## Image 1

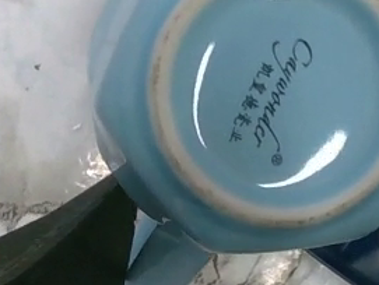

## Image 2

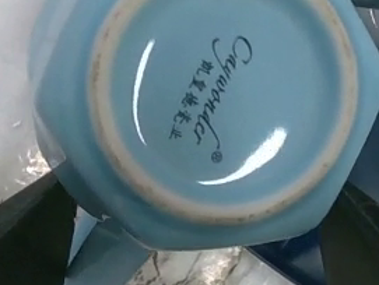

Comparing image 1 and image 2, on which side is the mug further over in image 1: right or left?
right
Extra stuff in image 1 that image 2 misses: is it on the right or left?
left
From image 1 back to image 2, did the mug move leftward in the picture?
yes
